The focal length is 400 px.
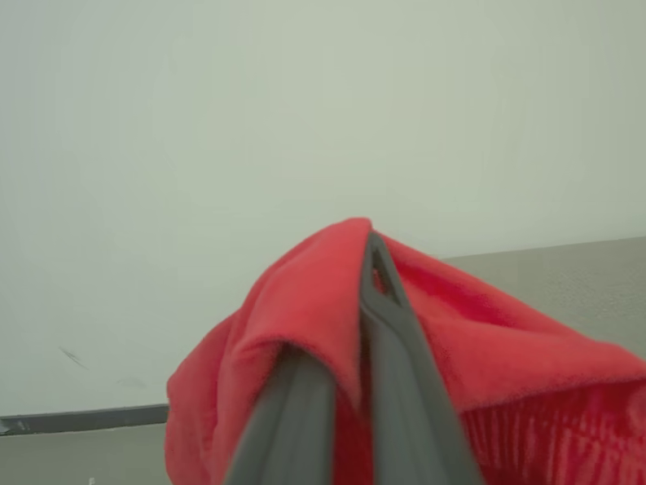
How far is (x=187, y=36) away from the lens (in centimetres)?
49.7

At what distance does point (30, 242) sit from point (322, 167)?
461mm

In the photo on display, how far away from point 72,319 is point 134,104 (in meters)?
0.382

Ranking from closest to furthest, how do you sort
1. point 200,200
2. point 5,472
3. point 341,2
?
point 341,2 < point 200,200 < point 5,472

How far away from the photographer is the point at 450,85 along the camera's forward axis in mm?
515

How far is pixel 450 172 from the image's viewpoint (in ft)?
1.848

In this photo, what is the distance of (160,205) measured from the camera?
592 millimetres

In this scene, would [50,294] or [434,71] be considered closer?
[434,71]

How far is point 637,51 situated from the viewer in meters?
0.493

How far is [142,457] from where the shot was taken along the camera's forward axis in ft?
2.356

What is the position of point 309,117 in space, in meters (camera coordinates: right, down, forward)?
(-0.017, -0.166, 0.536)

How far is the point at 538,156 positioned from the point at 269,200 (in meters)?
0.385

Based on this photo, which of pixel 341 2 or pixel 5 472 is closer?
pixel 341 2

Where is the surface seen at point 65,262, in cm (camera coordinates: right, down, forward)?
(-40.0, 3.0, 63.5)

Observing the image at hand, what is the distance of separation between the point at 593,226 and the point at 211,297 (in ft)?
1.981

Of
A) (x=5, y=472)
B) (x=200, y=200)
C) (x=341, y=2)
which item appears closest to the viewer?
(x=341, y=2)

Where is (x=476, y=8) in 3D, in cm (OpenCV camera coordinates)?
(18.7, -28.5, 47.6)

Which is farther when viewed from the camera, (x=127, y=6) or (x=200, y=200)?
(x=200, y=200)

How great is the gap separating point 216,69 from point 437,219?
0.367m

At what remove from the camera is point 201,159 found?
0.563 meters

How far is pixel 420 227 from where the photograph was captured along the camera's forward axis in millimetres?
600

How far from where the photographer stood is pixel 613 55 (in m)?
0.495

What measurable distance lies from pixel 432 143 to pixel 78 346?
672mm
